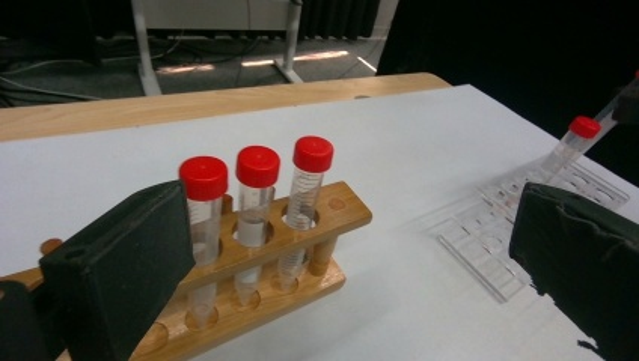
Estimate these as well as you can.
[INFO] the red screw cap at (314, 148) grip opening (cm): 2
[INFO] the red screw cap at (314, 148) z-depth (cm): 17
